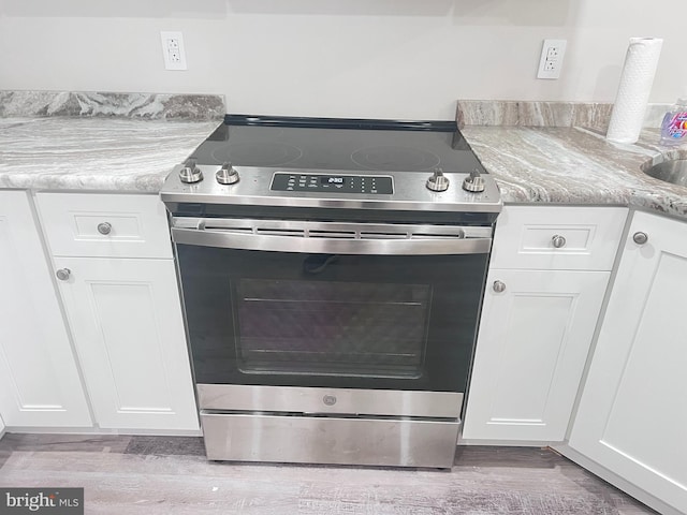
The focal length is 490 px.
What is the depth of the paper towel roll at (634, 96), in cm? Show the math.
Opposite edges: (647, 37), (621, 143)
Physical size ≈ 31.2 cm
Size in pixels = sqrt((647 - 621)^2 + (143 - 37)^2) = 109 px
Depth = focal length * physical size / size in pixels = 490 * 31.2 / 109 = 140.3 cm
